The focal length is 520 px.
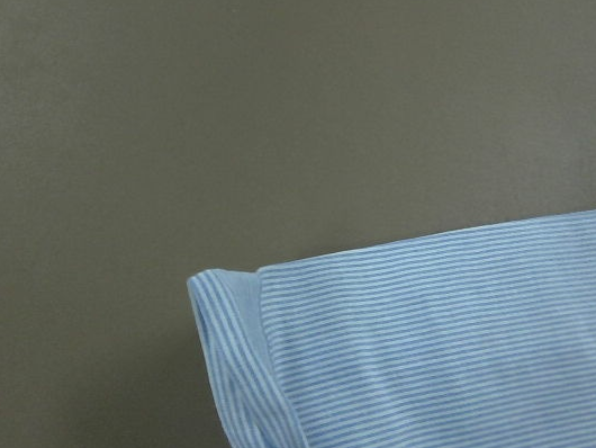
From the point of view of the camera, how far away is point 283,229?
23.6 centimetres

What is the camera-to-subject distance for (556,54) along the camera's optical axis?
298 mm

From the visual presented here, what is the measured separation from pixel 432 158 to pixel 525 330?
91 millimetres

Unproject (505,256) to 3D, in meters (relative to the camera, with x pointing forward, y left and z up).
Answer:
(0.244, -0.096, -0.015)

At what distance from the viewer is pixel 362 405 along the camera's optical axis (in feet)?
0.681

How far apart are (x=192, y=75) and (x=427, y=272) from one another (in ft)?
0.485

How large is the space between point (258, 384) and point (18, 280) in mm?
112

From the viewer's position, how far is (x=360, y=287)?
0.228 m

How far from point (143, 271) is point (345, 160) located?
108 mm

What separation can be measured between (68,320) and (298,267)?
0.097m

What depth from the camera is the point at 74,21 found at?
10.35 inches

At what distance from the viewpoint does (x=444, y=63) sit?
11.20 inches

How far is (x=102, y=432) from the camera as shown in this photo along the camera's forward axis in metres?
0.193

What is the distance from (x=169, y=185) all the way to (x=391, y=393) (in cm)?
13.2

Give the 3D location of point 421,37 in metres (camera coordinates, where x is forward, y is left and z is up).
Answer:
(0.289, -0.067, 0.102)

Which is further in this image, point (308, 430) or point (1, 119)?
point (1, 119)

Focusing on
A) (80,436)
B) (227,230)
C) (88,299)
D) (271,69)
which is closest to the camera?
(80,436)

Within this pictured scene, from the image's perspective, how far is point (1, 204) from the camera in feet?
0.730

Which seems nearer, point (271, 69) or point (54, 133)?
point (54, 133)

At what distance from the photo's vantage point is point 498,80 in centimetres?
28.5

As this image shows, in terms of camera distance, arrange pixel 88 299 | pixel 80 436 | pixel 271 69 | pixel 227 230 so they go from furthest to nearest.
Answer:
pixel 271 69 > pixel 227 230 > pixel 88 299 > pixel 80 436

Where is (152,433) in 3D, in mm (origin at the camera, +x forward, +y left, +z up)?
(195, 55, -79)
